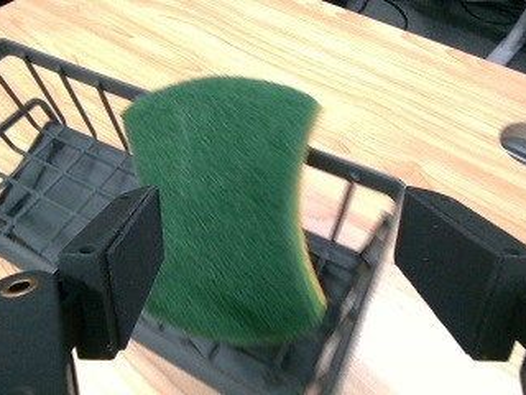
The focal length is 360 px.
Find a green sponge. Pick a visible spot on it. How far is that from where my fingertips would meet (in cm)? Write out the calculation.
Where the fingertips would meet: at (279, 218), depth ≈ 11.2 cm
Green sponge: at (219, 129), depth ≈ 12.7 cm
Forward = object depth - fingertip depth = 12.7 - 11.2 = 1.5 cm
Right of the fingertips ≈ -2.0 cm
Down from the fingertips ≈ -3.1 cm
Distance = sqrt(forward^2 + right^2 + down^2) = sqrt(1.5^2 + (-2.0)^2 + (-3.1)^2) = 4.0 cm
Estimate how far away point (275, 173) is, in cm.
12.4
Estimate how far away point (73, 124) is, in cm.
30.8
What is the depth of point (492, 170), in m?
0.265
